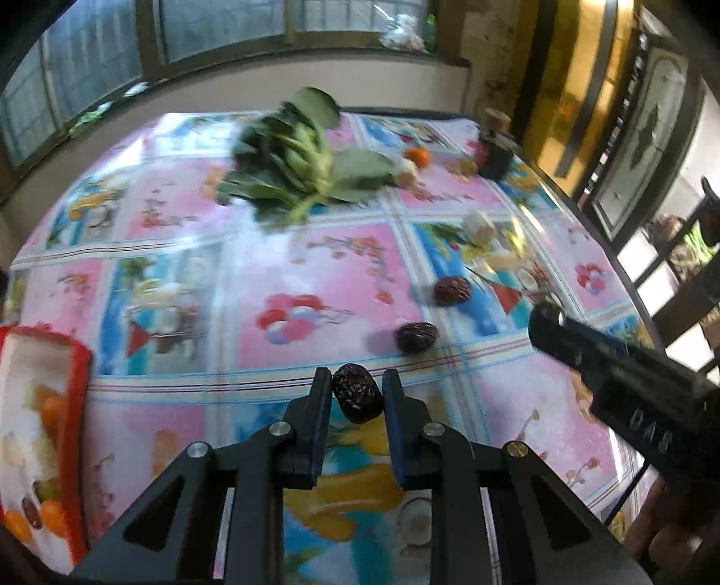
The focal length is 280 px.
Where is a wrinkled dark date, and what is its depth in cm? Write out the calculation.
Position in the image: (356, 390)
Edge pixels: (337, 402), (375, 383)
Span in the image = √((375 - 337)² + (402 - 383)²) = 42 px
Real span ≈ 1.7 cm
Depth = focal length × real span / span in the image = 280 × 1.7 / 42 = 11.3 cm
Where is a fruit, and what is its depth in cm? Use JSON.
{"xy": [418, 155], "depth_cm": 27.2}
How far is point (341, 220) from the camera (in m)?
0.23
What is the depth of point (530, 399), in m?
0.14
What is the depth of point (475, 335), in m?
0.17
